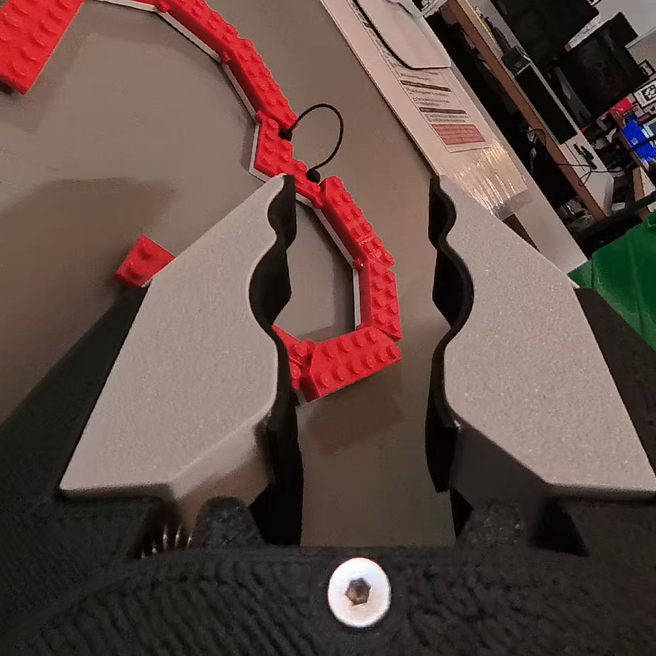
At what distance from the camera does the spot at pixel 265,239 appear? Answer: The spot at pixel 265,239 sits 106 millimetres from the camera.
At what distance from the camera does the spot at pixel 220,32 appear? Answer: The spot at pixel 220,32 sits 214 millimetres from the camera.
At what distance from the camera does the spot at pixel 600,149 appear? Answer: The spot at pixel 600,149 sits 3554 millimetres from the camera.
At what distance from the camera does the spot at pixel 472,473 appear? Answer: The spot at pixel 472,473 sits 75 millimetres from the camera.
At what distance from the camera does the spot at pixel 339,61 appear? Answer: The spot at pixel 339,61 sits 314 millimetres from the camera.
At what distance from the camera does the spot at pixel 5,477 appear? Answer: The spot at pixel 5,477 sits 72 millimetres from the camera.
